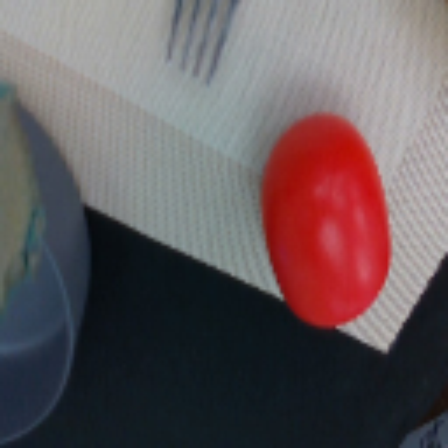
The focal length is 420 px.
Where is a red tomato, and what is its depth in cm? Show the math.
Pixel: (327, 218)
Edges: (268, 230), (386, 211)
Size in the image = √((386 - 268)² + (230 - 211)²) = 120 px
Physical size ≈ 4.7 cm
Distance = focal length × physical size / size in the image = 420 × 4.7 / 120 = 16.4 cm
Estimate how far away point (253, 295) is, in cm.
23.1
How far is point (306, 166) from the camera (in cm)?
16.5
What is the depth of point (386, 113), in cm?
18.7
